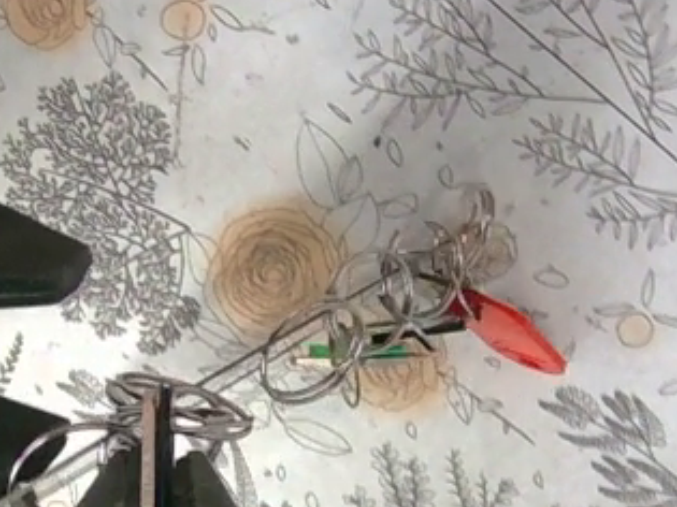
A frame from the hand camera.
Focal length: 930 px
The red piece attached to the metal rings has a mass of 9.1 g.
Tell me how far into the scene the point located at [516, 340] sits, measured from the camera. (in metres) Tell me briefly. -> I'd say 0.268 m.
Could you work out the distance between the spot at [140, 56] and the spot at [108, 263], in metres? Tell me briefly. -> About 0.061 m.
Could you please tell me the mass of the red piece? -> 9.1 g
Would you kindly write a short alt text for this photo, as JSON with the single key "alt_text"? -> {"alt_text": "Tangled metal rings with a red piece and a green piece on a floral-patterned surface, with dark gripper parts at the left edge"}
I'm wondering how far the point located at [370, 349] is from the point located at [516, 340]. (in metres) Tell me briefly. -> Around 0.040 m.
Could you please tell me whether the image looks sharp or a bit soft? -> A bit soft and slightly blurry
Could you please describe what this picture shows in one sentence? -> A tangle of silvery metal rings with red, green and black pieces among them lies on a pale surface printed with flowers and leaves, with dark gripper parts at the left and bottom.
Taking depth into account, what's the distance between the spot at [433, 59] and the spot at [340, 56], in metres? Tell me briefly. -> Just about 0.025 m.
